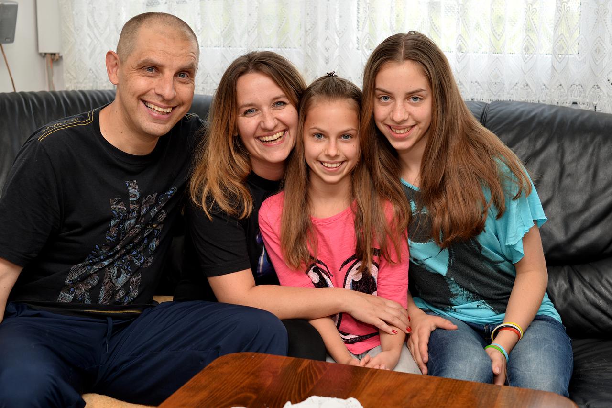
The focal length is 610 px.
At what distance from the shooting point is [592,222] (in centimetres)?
192

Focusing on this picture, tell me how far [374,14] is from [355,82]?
28cm

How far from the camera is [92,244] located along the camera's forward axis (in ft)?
5.35

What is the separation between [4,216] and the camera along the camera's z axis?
1516 mm

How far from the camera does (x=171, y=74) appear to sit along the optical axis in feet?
5.47

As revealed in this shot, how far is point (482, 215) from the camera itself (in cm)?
162

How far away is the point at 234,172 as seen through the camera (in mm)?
1737

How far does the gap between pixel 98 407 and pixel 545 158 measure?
5.00 ft

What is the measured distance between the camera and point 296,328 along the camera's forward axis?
1.60 m

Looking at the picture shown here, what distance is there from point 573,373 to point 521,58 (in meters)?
1.18

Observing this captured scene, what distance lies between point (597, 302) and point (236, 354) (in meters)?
1.19

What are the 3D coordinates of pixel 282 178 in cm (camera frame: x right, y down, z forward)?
(-7, -8, 181)

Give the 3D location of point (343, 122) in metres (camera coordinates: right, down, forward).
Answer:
(0.10, -0.23, 1.68)

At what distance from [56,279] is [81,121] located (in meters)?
0.43

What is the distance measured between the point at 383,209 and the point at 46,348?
0.93m

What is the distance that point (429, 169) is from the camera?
5.50ft

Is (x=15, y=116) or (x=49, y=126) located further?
(x=15, y=116)

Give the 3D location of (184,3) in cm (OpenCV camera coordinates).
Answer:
(-54, -88, 267)

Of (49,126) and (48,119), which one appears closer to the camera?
(49,126)

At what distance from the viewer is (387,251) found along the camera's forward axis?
168 cm

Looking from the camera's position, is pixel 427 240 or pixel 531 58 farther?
pixel 531 58
